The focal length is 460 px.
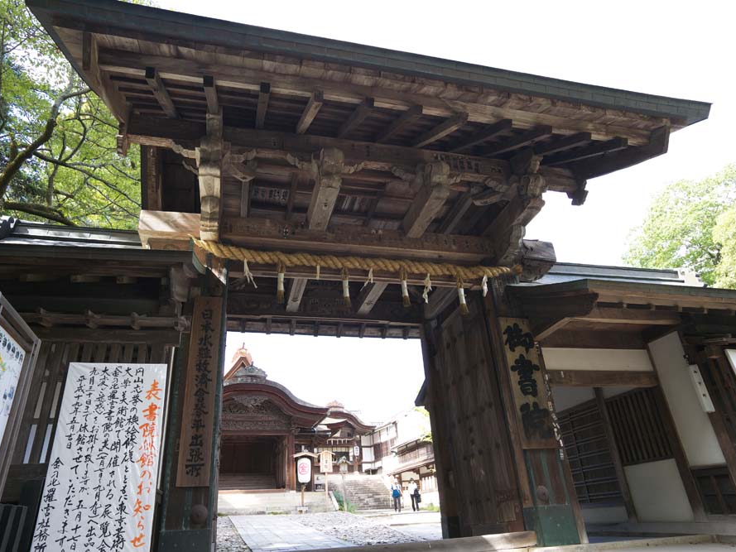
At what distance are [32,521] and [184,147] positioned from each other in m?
3.77

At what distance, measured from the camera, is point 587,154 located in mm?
6451

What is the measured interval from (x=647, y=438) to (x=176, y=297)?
329 inches

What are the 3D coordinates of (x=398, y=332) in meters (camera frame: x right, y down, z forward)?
(0.66, 1.24, 10.12)

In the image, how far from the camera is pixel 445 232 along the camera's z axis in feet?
24.5

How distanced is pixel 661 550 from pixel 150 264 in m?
7.23

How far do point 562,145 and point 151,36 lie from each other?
499 centimetres

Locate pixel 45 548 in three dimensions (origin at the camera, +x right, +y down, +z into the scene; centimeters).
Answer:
(-278, 234, 387)

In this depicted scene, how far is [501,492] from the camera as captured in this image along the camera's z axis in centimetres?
649

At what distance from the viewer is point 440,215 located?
7378mm

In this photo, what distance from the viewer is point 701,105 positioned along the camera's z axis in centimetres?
578

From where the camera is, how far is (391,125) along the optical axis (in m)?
5.58

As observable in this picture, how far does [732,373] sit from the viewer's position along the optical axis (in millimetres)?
7442

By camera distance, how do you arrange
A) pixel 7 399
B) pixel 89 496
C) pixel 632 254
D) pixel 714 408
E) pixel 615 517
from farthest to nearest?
pixel 632 254 → pixel 615 517 → pixel 714 408 → pixel 89 496 → pixel 7 399

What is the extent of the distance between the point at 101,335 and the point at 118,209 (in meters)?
12.8

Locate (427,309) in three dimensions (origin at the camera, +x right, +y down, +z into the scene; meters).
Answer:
(1.16, 0.67, 9.07)

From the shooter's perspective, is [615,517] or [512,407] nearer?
[512,407]

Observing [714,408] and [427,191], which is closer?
[427,191]

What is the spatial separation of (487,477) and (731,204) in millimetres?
25227

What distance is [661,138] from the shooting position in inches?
234

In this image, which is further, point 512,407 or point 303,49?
point 512,407

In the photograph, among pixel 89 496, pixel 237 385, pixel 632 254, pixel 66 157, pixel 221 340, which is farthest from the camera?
pixel 632 254

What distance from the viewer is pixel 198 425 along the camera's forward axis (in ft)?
16.8
